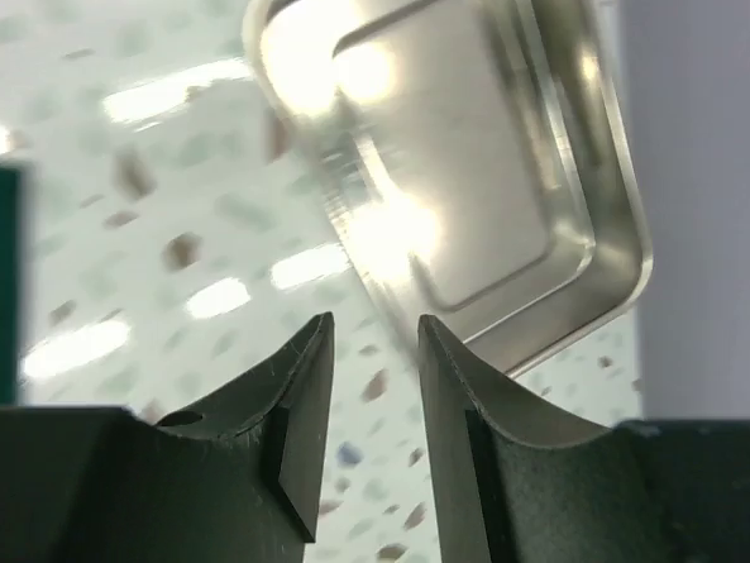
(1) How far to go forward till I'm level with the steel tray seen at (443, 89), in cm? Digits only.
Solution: 16.9
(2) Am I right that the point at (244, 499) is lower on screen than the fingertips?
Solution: yes
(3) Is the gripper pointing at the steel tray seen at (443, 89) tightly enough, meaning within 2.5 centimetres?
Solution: no
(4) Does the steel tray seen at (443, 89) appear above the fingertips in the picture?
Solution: yes
